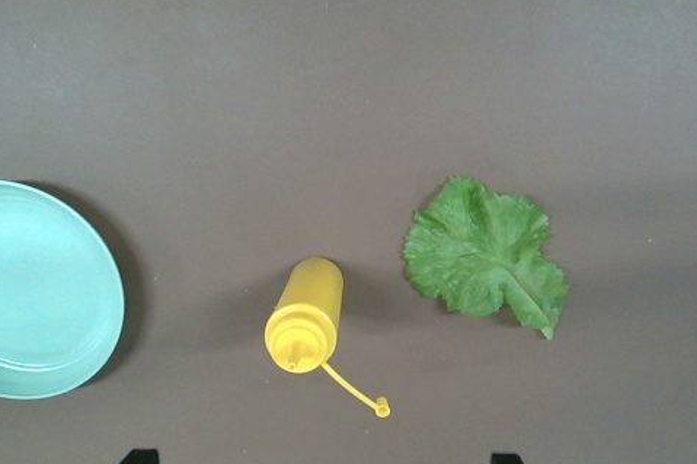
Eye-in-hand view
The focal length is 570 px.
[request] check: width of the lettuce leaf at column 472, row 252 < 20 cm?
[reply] yes
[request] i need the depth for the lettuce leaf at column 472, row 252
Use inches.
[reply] About 19.3 in from the camera.
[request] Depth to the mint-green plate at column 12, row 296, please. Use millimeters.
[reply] The camera is 497 mm from the mint-green plate at column 12, row 296.
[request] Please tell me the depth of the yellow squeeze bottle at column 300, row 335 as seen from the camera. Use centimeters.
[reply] 35.6 cm or so.
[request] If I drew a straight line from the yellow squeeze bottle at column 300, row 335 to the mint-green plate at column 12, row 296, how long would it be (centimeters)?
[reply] Roughly 30.9 cm in a straight line.
